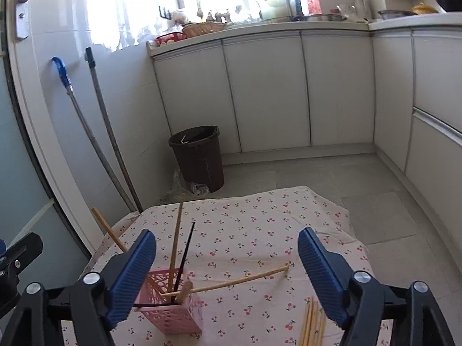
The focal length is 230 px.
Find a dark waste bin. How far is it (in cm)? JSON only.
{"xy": [199, 156], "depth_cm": 104.2}
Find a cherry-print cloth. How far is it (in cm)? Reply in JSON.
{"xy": [253, 327], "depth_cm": 29.3}
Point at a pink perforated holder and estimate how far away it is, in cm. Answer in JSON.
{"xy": [173, 309], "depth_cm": 25.1}
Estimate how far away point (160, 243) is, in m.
0.50
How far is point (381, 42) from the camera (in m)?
0.76
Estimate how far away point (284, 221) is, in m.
0.49
